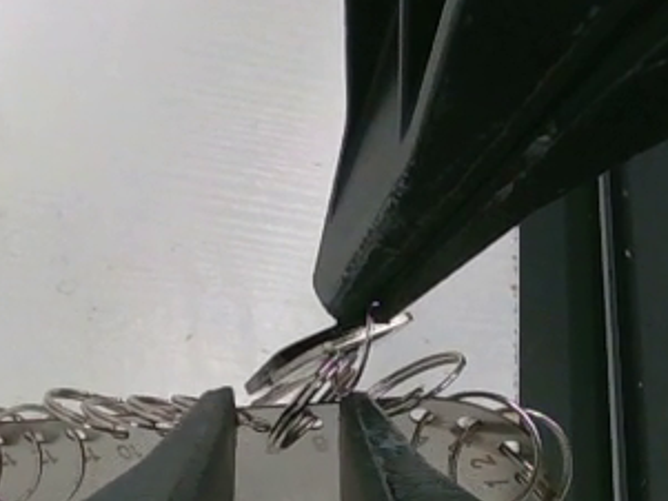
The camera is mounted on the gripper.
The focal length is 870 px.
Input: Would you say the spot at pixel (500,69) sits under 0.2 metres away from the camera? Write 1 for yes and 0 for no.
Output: 1
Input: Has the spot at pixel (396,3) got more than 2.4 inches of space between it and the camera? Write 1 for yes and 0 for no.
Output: 1
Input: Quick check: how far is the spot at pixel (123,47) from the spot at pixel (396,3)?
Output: Roughly 215 millimetres.
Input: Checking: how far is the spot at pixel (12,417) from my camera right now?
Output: That's 180 millimetres.
